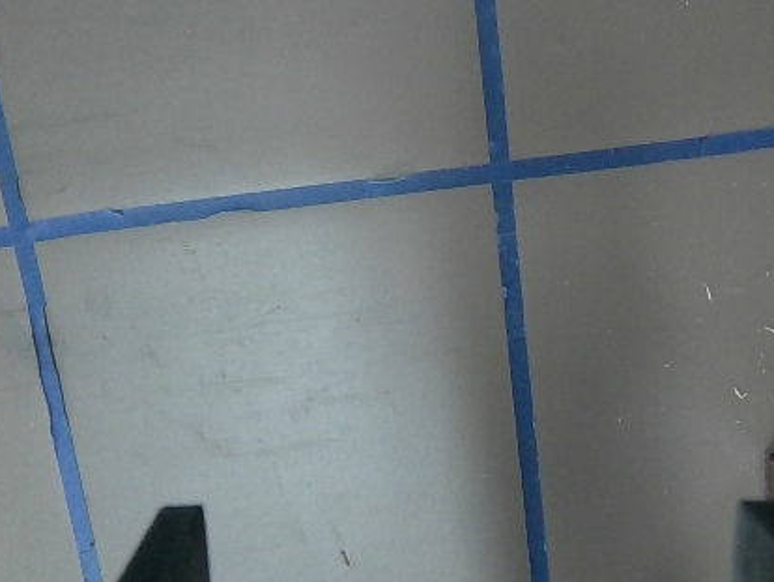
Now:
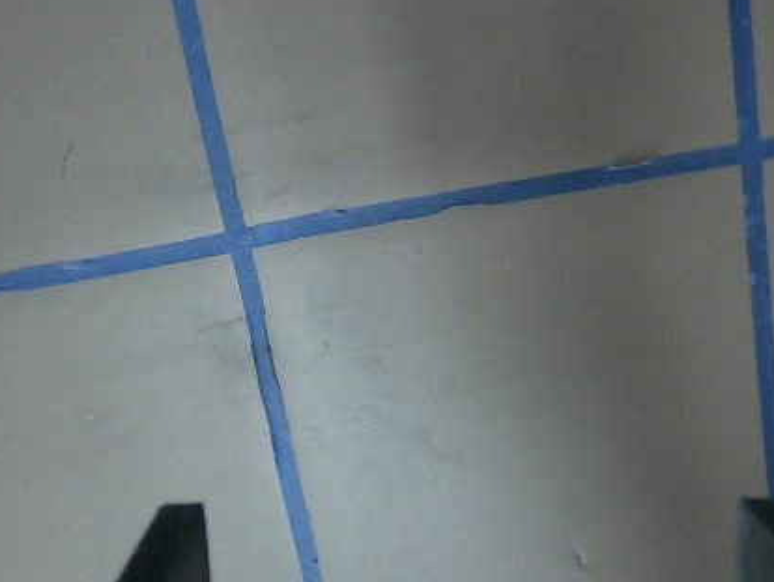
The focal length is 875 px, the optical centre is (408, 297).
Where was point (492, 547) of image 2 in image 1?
[264, 541]
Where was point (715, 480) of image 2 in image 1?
[476, 485]
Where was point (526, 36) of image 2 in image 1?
[289, 55]
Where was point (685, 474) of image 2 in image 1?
[448, 478]
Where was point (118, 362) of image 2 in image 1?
out of view
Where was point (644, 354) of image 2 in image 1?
[405, 360]
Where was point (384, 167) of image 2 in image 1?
[157, 171]
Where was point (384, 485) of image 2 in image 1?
[159, 476]
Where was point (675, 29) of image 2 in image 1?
[428, 54]
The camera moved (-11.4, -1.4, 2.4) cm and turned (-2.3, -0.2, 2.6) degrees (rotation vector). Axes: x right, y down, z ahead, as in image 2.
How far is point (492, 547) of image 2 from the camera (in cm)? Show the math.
In image 1: (264, 541)
Lens distortion: small
With the camera's turn undone = (264, 541) rotated by (2.3, 0.2, -2.6) degrees = (279, 510)
Disparity in x = 279 − 492 = -213 px
Pixels from centre = 279 − 408 = -129 px
Depth = (focal length × move right − pixels from centre × move ahead) ÷ disparity = (875 × (-11.4) − (-129) × 2.4) ÷ (-213) = (-9975 − (-309.6)) ÷ (-213) = -9665.4 ÷ (-213) = 45.4 cm
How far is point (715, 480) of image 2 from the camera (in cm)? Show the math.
In image 1: (476, 485)
Lens distortion: small
With the camera's turn undone = (476, 485) rotated by (2.3, 0.2, -2.6) degrees = (486, 445)
Disparity in x = 486 − 715 = -229 px
Pixels from centre = 486 − 408 = 78 px
Depth = (focal length × move right − pixels from centre × move ahead) ÷ disparity = (875 × (-11.4) − 78 × 2.4) ÷ (-229) = (-9975 − 187.2) ÷ (-229) = -10162.2 ÷ (-229) = 44.4 cm
